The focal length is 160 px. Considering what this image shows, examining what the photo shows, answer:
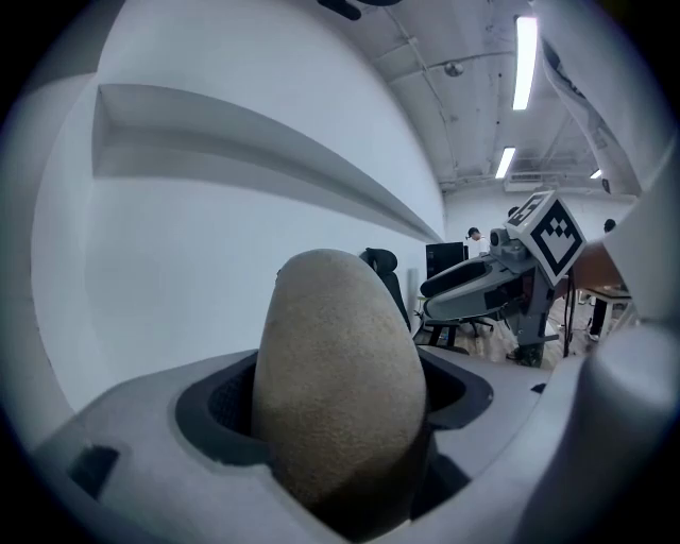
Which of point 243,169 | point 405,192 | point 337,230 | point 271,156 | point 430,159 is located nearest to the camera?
point 243,169

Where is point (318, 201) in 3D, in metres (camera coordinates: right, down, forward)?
(-0.099, -0.303, 0.676)

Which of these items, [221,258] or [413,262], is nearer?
[221,258]

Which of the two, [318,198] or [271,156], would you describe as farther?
[318,198]

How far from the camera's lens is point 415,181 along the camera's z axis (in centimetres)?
147.2

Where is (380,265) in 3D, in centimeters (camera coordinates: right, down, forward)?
(23.1, -2.6, 90.0)

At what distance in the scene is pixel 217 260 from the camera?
1.268ft

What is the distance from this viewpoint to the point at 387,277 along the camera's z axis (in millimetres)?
1021

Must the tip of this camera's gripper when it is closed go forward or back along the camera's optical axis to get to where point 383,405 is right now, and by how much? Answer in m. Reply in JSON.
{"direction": "back", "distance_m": 0.059}

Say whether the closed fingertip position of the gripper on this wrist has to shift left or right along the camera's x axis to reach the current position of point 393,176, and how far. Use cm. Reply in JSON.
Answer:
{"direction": "right", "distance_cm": 34.7}

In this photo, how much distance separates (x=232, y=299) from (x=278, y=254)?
0.21 metres

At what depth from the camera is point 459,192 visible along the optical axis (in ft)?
12.65

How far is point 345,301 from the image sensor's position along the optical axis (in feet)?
0.25

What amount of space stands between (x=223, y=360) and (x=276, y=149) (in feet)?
2.06

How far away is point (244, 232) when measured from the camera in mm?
446

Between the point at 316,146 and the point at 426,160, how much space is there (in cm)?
305.1

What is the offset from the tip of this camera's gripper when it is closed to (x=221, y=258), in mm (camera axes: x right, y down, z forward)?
(-347, -84, 285)

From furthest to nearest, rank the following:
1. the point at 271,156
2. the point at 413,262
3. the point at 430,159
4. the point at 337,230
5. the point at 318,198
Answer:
the point at 430,159 → the point at 413,262 → the point at 337,230 → the point at 318,198 → the point at 271,156

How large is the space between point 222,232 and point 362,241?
740 millimetres

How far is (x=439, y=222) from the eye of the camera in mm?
2955

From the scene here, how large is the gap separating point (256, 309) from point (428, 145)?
12.398 feet

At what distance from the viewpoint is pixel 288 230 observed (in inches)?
22.34

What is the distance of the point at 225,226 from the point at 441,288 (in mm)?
539

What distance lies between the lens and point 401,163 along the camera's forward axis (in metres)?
1.12

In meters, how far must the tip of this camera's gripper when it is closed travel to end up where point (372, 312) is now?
0.05

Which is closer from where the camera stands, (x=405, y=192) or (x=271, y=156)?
(x=271, y=156)

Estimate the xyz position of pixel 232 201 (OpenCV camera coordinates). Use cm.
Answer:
(-32.6, -20.6, 40.8)
